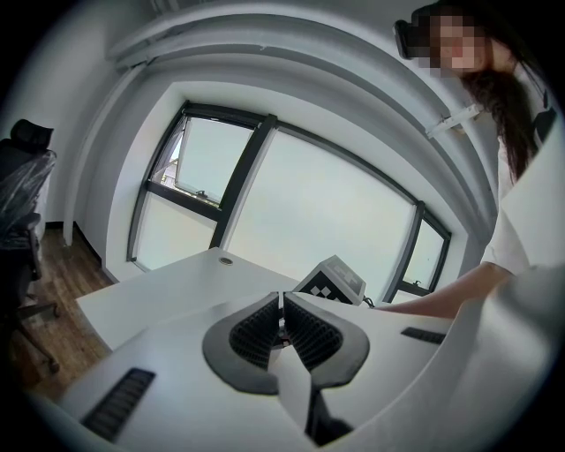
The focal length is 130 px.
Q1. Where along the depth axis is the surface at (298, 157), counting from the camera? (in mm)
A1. Depth: 1004 mm.

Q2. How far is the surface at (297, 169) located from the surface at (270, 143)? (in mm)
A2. It's about 319 mm.

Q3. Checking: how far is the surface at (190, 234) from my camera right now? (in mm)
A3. About 988 mm from the camera.

